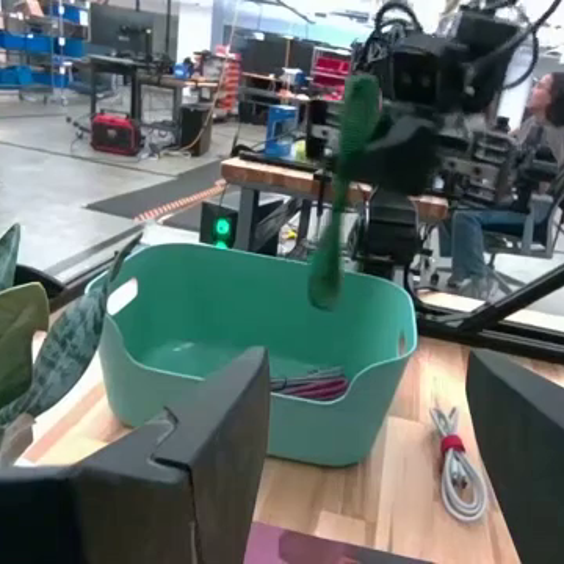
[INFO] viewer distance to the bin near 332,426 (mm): 407
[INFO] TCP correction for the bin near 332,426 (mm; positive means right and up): [-13, -190]
